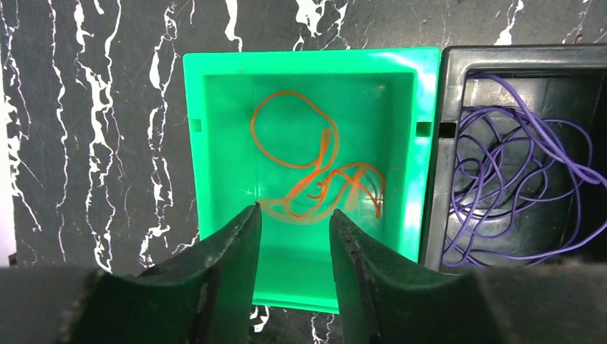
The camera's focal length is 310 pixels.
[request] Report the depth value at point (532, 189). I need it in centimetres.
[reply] around 20.8cm
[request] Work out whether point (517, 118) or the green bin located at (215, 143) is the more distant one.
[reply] point (517, 118)
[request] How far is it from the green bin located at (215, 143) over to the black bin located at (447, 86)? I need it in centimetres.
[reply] around 11.6cm
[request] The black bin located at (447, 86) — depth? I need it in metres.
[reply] around 0.132m
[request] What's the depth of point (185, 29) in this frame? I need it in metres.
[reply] around 0.227m
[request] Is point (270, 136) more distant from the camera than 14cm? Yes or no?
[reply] yes
